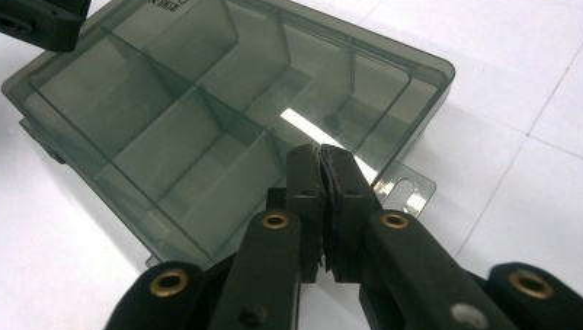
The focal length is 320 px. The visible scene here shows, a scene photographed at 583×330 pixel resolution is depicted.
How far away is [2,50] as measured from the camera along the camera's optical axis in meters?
0.270

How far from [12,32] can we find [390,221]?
0.655ft

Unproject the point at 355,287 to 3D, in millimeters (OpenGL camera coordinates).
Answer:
(28, -54, -139)

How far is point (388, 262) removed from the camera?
0.202 ft

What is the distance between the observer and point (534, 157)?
153mm

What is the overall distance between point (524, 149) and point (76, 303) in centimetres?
23.6

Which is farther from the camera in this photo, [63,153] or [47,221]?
[47,221]

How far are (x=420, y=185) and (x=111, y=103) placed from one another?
6.29 inches

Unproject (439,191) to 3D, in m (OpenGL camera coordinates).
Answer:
(0.072, -0.013, -0.153)

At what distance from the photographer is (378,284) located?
0.070m

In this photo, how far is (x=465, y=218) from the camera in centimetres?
14.5

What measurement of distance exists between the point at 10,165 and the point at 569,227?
0.315m

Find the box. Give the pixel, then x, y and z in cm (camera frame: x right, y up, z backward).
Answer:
(202, 99), at (-4.5, 3.3, -16.0)

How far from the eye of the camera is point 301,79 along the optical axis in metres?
0.199

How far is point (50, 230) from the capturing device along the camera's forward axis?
17.8 centimetres

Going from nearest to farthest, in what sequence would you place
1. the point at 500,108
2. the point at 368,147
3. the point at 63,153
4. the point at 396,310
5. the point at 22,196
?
the point at 396,310, the point at 368,147, the point at 63,153, the point at 500,108, the point at 22,196

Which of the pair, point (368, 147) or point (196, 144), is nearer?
point (368, 147)

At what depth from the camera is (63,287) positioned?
0.528ft
